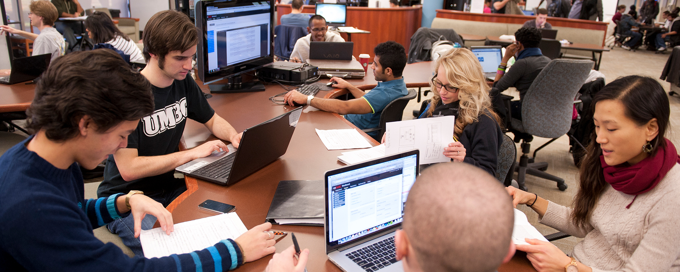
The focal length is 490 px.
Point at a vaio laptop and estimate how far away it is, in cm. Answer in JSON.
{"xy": [247, 152], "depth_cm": 141.8}
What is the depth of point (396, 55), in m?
2.360
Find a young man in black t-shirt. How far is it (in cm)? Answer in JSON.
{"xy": [164, 122], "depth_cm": 165.9}
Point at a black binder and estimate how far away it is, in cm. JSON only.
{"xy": [298, 201], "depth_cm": 133.6}
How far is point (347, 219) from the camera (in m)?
1.118
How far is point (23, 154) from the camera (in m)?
0.948
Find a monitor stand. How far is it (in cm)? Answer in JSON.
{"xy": [237, 86], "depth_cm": 249.6}
